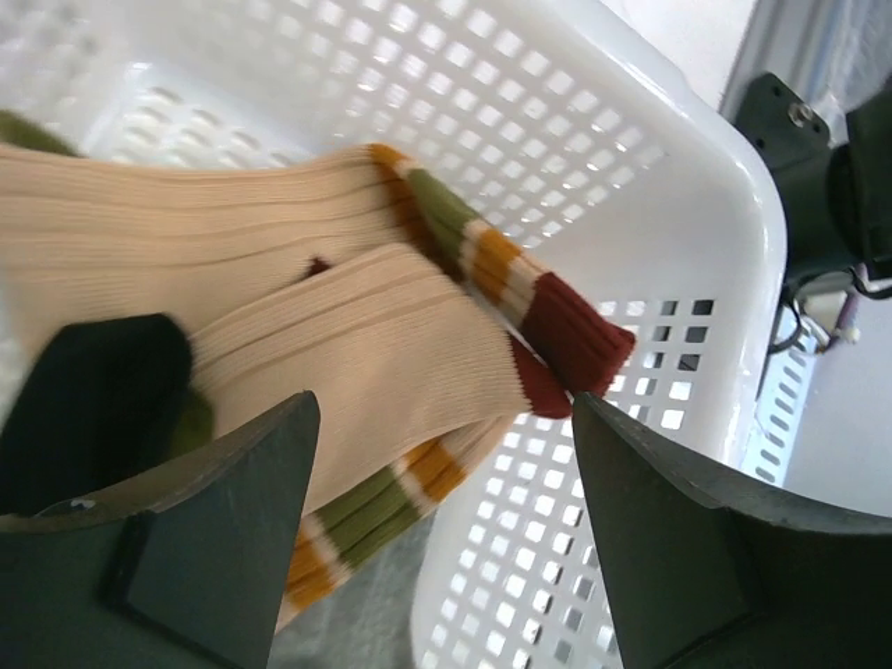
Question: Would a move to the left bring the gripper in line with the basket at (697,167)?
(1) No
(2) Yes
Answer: 1

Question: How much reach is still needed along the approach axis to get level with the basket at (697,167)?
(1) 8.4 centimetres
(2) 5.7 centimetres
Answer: 1

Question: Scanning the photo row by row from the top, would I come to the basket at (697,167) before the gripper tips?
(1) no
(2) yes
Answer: 2

